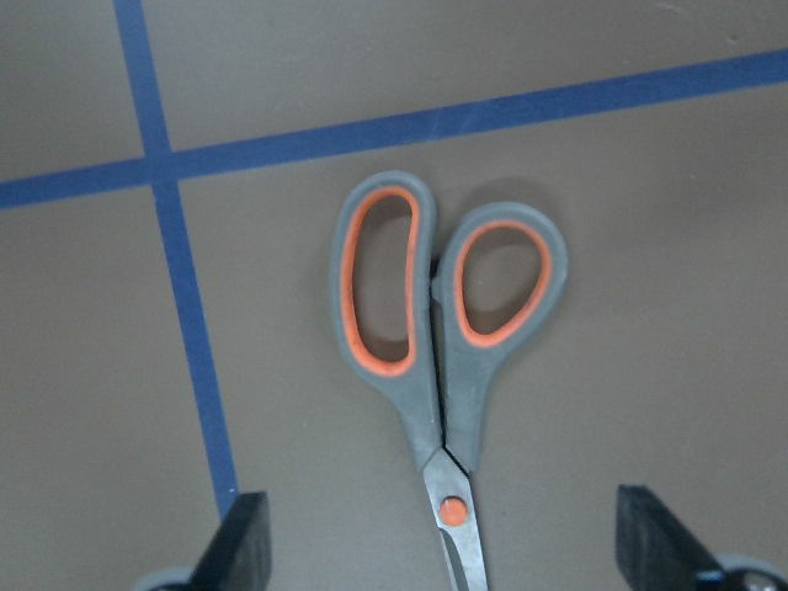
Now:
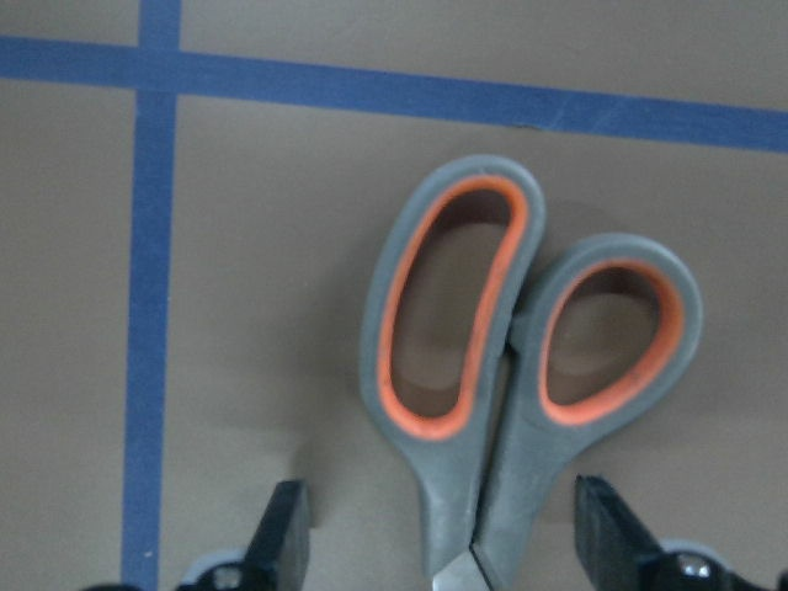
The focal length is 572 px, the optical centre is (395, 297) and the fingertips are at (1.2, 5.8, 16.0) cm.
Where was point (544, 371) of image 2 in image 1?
[461, 312]
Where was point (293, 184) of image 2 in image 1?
[265, 222]
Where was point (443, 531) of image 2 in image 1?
[419, 439]
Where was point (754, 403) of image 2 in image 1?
[623, 302]
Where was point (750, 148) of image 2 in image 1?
[584, 113]
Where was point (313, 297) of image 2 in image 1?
[296, 294]
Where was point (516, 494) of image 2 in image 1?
[461, 403]
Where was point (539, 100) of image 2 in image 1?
[418, 120]
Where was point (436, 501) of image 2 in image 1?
[408, 418]
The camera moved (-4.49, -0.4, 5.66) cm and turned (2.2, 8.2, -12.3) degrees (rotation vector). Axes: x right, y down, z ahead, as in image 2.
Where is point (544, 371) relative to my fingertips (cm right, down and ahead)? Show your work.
Match in image 1: (461, 312)
Lens distortion: small
With the camera's turn undone = (461, 312) rotated by (-2.2, -8.2, 12.3) degrees = (372, 339)
Disparity in x = 372 − 544 = -172 px
Pixels from centre = 372 − 395 = -23 px
Depth = (focal length × move right − pixels from centre × move ahead) / disparity = (572 × (-4.49) − (-23) × 5.66) / (-172) = (-2568.28 − (-130.18)) / (-172) = -2438.1 / (-172) = 14.2 cm
Right of the camera = (x − centre x) × depth / focal length = (544 − 395) × 14.2 / 572 = 3.7 cm
Down from the camera = (y − centre y) × depth / focal length = (371 − 297) × 14.2 / 572 = 1.8 cm
Offset = (right, down, depth) − fingertips = (3.7, 1.8, 14.2) − (1.2, 5.8, 16.0) = (2.5, -4.0, -1.8) cm
Would the fingertips close on that exact spot? no
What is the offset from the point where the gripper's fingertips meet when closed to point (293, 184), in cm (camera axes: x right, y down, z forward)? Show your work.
Match in image 1: (265, 222)
Lens distortion: small
With the camera's turn undone = (265, 222) rotated by (-2.2, -8.2, 12.3) degrees = (195, 206)
Disparity in x = 195 − 293 = -98 px
Pixels from centre = 195 − 395 = -200 px
Depth = (focal length × move right − pixels from centre × move ahead) / disparity = (572 × (-4.49) − (-200) × 5.66) / (-98) = (-2568.28 − (-1132)) / (-98) = -1436.28 / (-98) = 14.7 cm
Right of the camera = (x − centre x) × depth / focal length = (293 − 395) × 14.7 / 572 = -2.6 cm
Down from the camera = (y − centre y) × depth / focal length = (184 − 297) × 14.7 / 572 = -2.9 cm
Offset = (right, down, depth) − fingertips = (-2.6, -2.9, 14.7) − (1.2, 5.8, 16.0) = (-3.8, -8.7, -1.3) cm
Would the fingertips close on that exact spot? no
